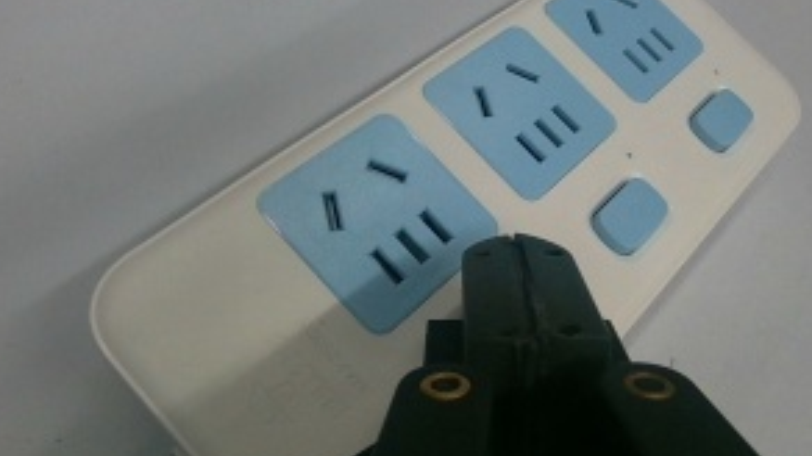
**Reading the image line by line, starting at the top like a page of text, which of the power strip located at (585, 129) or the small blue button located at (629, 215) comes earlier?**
the power strip

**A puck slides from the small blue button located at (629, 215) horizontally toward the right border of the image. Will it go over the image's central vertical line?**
no

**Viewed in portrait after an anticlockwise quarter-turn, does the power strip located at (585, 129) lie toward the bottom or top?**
top

